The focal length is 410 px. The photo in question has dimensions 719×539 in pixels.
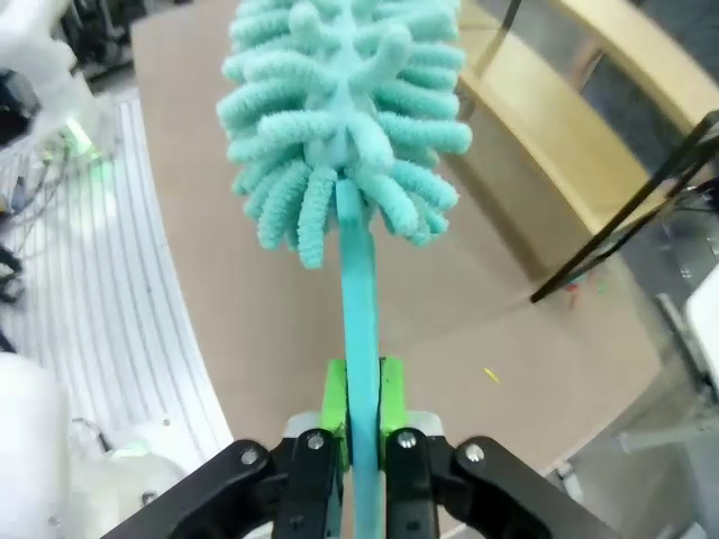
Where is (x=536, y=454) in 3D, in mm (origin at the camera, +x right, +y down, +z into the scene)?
(218, 217, 434)

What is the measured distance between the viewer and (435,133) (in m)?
0.11

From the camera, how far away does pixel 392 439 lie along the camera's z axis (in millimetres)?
101

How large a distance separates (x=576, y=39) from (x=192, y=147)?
10.389 feet

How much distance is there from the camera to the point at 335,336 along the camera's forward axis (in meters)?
0.48

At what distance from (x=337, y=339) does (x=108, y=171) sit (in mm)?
639

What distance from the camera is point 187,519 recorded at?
0.07 meters

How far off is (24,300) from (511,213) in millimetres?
879

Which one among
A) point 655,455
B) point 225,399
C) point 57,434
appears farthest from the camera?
point 655,455

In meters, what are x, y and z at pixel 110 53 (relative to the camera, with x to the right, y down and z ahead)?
(-1.373, -1.241, 1.701)

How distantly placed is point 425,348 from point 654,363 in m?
0.38

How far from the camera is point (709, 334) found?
54.2cm

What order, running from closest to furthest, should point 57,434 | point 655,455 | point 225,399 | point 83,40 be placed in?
point 57,434
point 225,399
point 655,455
point 83,40

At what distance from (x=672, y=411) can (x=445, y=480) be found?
189.4 centimetres

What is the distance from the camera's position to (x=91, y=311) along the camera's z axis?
0.60m

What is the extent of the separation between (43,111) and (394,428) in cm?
94.4

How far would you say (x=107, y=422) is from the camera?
0.52 m

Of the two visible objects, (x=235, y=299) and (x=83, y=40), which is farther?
(x=83, y=40)

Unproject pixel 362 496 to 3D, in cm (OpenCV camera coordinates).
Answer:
(0.1, 7.3, 12.2)

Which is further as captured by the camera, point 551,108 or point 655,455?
point 655,455

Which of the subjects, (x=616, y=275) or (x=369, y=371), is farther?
(x=616, y=275)

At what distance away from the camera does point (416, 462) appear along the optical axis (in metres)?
0.09

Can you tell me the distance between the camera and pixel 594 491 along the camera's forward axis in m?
1.19
